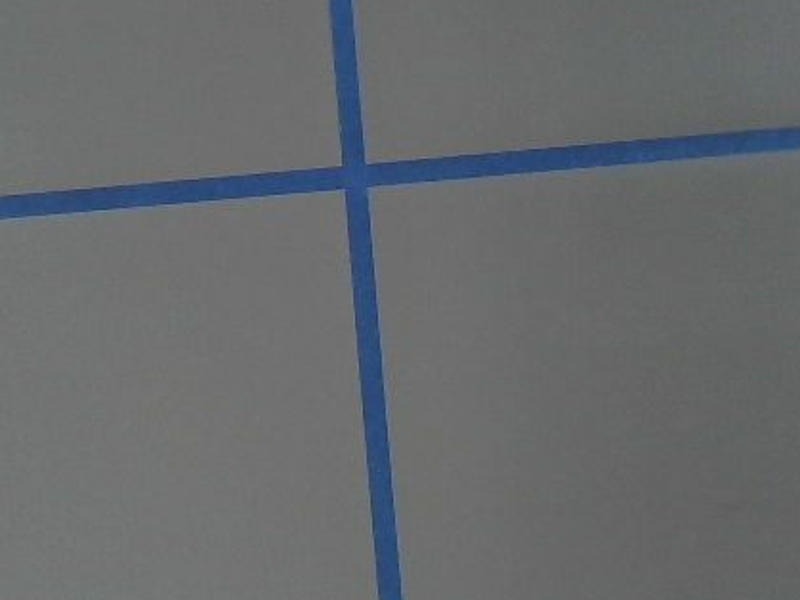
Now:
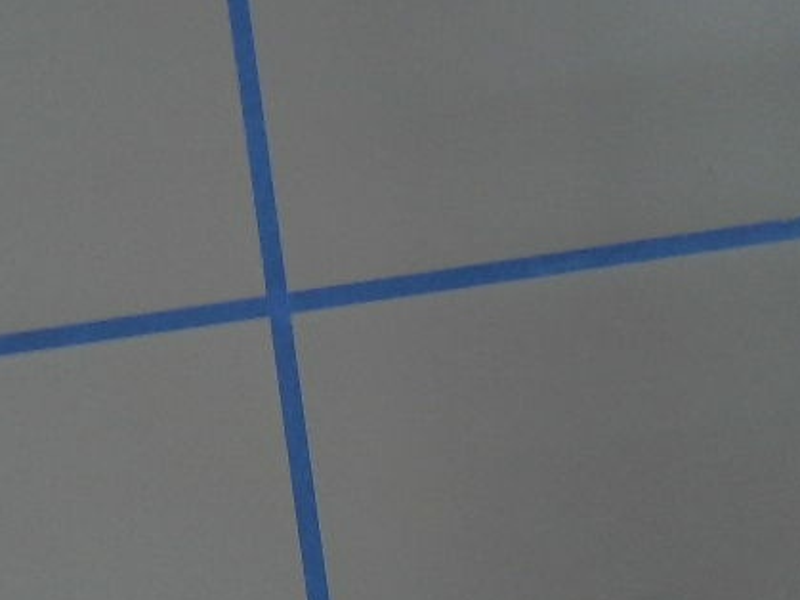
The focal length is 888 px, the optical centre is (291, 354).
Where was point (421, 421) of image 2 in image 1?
[499, 309]
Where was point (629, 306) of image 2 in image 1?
[730, 200]
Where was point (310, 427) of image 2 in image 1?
[381, 308]
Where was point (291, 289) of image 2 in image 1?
[368, 161]
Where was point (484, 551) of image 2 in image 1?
[556, 449]
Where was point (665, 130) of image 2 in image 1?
[784, 13]
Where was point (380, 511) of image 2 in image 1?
[450, 401]
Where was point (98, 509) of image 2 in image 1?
[151, 381]
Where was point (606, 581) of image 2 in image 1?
[682, 488]
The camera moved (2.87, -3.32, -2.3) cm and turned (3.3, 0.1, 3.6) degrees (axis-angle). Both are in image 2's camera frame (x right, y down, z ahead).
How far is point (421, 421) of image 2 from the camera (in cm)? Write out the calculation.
Same point in image 1: (499, 309)
Lens distortion: small
Without the rotation = (499, 309) rotated by (-3.3, -0.1, -3.6) degrees = (495, 347)
Disparity in x = 495 − 421 = 74 px
Pixels from centre = 495 − 291 = 204 px
Depth = (focal length × move right − pixels from centre × move ahead) ÷ disparity = (888 × 2.87 − 204 × (-2.3)) ÷ 74 = (2548.56 − (-469.2)) ÷ 74 = 3017.76 ÷ 74 = 40.8 cm
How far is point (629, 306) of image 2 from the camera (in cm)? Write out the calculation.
Same point in image 1: (730, 200)
Lens distortion: small
Without the rotation = (730, 200) rotated by (-3.3, -0.1, -3.6) degrees = (715, 225)
Disparity in x = 715 − 629 = 86 px
Pixels from centre = 715 − 291 = 424 px
Depth = (focal length × move right − pixels from centre × move ahead) ÷ disparity = (888 × 2.87 − 424 × (-2.3)) ÷ 86 = (2548.56 − (-975.2)) ÷ 86 = 3523.76 ÷ 86 = 41.0 cm
